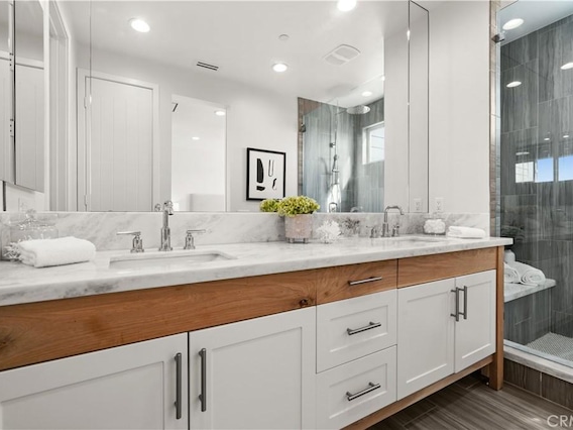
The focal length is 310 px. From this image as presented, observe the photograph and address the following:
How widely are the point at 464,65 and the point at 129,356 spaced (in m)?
2.57

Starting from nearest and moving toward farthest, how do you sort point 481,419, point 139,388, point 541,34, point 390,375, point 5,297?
point 5,297 → point 139,388 → point 390,375 → point 481,419 → point 541,34

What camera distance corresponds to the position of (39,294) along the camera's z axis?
64cm

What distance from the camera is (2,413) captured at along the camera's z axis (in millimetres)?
620

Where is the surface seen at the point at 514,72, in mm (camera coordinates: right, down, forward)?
(1646, -1028, 2218)

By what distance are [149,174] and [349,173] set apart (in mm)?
1228

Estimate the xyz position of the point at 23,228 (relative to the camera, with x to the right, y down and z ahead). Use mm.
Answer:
(-880, 46, 1021)

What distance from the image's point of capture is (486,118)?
2038 millimetres

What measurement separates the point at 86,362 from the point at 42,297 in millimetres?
181

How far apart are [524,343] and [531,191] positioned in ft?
3.49

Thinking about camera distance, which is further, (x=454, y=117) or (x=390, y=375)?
(x=454, y=117)

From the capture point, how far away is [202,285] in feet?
2.80

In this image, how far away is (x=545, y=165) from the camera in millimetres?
2202

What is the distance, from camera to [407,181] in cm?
230

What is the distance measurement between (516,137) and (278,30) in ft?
5.99

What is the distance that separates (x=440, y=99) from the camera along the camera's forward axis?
2.30m

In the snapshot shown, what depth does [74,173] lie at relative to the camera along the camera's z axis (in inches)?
50.5

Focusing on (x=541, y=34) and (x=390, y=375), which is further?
(x=541, y=34)

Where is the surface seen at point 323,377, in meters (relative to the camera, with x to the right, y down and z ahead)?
(0.13, 0.57, 1.08)

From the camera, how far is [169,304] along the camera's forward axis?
2.64 feet

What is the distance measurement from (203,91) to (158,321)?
1.18 meters

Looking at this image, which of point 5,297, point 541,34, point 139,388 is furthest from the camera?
point 541,34

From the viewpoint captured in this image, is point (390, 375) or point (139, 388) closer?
point (139, 388)
